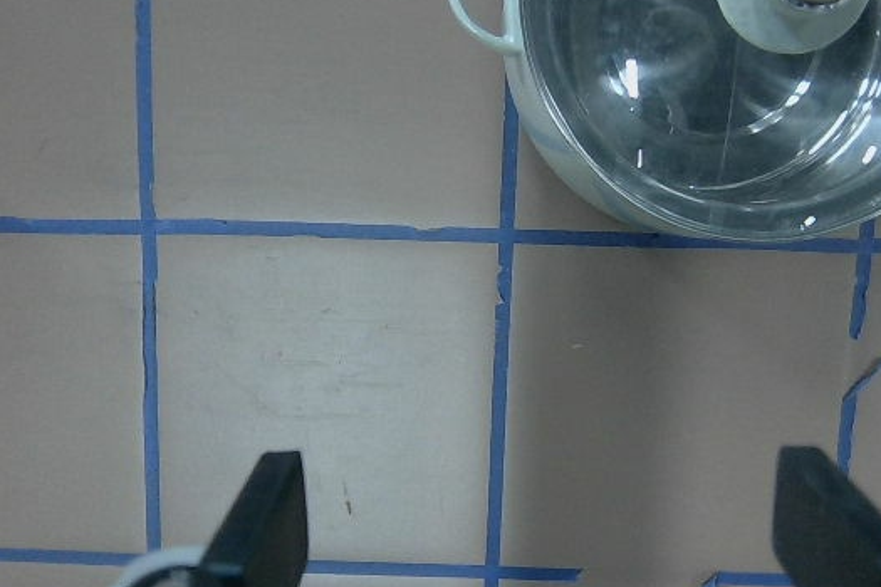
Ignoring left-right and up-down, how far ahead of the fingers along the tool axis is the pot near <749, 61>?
About 12.3 inches.

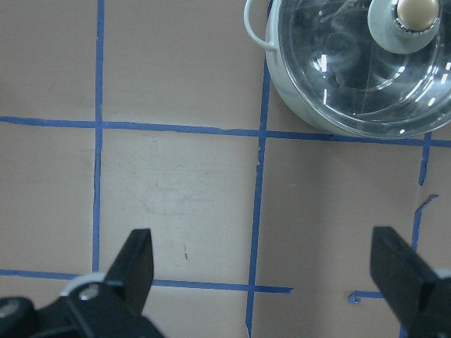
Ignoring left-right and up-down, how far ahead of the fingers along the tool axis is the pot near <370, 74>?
About 12.7 inches.

